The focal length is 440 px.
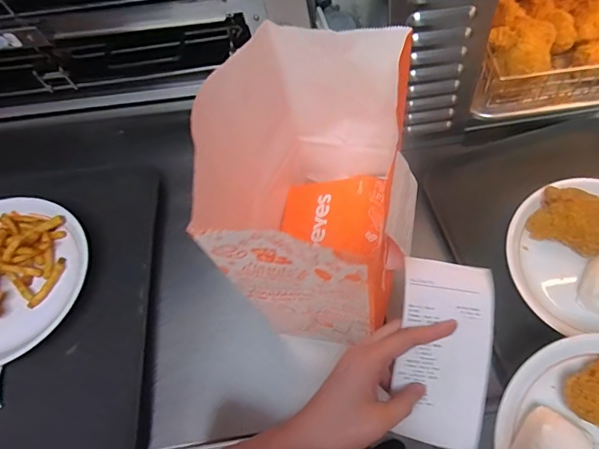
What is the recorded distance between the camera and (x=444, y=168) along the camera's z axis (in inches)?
23.90

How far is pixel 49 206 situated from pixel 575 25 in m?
0.769

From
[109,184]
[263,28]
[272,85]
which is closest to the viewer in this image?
[263,28]

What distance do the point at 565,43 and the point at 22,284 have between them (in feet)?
2.607

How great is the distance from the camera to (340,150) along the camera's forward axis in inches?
21.06

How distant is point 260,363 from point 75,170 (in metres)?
0.396

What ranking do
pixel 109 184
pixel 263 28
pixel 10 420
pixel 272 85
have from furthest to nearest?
pixel 109 184 > pixel 10 420 > pixel 272 85 > pixel 263 28

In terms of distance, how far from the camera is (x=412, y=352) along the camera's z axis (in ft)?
1.136

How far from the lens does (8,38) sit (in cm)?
63.5

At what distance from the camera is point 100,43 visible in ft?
2.185

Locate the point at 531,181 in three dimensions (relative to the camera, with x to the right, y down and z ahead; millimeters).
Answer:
(336, -63, 593)

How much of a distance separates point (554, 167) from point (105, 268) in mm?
621

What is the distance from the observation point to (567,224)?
0.492 m

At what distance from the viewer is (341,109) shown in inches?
18.25

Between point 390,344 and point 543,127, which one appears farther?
point 543,127

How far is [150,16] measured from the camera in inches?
24.31

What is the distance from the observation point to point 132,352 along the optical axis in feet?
2.049

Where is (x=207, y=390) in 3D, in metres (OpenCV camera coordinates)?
(-0.108, 0.207, 0.575)

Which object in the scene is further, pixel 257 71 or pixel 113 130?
pixel 113 130

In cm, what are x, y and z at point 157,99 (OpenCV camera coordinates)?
(-21.1, -19.4, 74.3)

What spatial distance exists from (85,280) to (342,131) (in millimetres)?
364

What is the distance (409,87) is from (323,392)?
0.369 metres

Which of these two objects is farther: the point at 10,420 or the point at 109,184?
the point at 109,184
